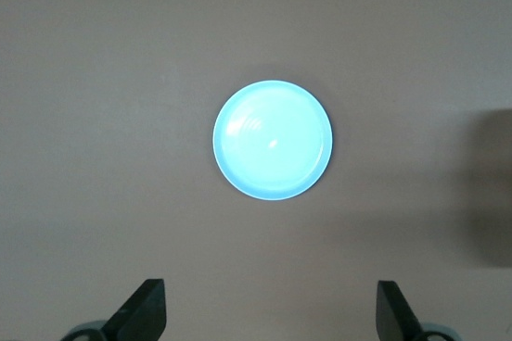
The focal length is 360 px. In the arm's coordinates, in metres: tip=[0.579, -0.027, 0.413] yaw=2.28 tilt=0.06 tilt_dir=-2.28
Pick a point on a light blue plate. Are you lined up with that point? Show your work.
Light blue plate: pixel (273, 140)
Spot straight below the gripper: (290, 198)
Offset right in the picture ≈ -0.025 m
Offset up in the picture ≈ 0.092 m
Picture right, in the arm's axes = (cos(yaw), sin(yaw)) = (cos(2.28), sin(2.28)) = (-0.651, 0.759)
Picture up, in the arm's axes = (-sin(yaw), cos(yaw)) = (-0.759, -0.651)
Move = offset right × picture right + offset up × picture up = -0.025 × (-0.651, 0.759) + 0.092 × (-0.759, -0.651) = (-0.054, -0.079) m
Target = tip + move = (0.579, -0.027) + (-0.054, -0.079) = (0.525, -0.106) m
Length of the move = √((-0.054)² + (-0.079)²) = 0.096 m
Lined up (within 0.02 m)? 0.096 ≥ 0.02, so no
